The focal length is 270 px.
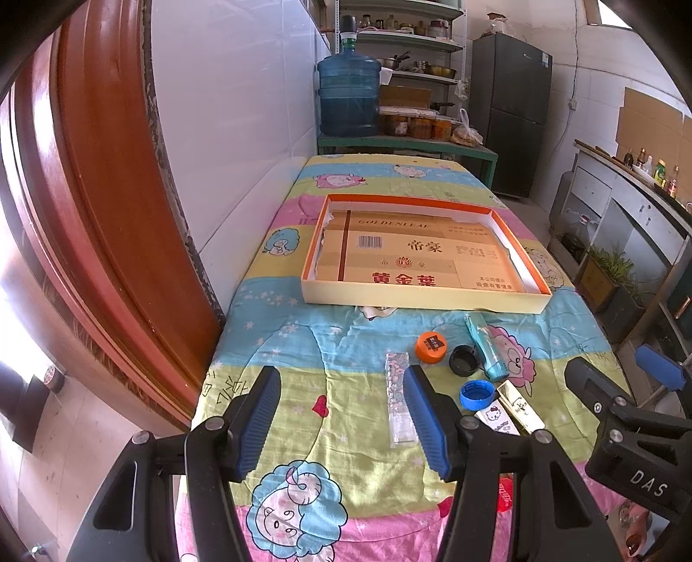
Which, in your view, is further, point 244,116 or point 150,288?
point 244,116

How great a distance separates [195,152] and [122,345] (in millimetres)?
195

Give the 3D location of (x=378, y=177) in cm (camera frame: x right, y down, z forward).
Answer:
(8.6, -29.7, 58.4)

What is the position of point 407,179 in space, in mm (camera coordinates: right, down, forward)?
(157, -295, 581)

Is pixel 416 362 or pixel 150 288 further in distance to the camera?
pixel 416 362

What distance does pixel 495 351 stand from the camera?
22.6 cm

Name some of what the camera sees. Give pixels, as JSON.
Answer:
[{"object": "clear strip", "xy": [399, 398]}]

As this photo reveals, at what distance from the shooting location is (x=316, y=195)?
19.94 inches

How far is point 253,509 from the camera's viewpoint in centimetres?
14.1

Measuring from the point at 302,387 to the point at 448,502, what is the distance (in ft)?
0.509

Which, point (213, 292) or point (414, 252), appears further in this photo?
point (414, 252)

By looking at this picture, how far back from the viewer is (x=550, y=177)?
1.558 m

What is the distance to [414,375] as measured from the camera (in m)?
0.103

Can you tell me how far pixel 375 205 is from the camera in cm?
42.8

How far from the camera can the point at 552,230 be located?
4.607 feet

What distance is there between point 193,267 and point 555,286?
0.477 metres

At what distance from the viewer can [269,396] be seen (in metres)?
0.099

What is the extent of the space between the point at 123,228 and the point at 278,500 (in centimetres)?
22.2
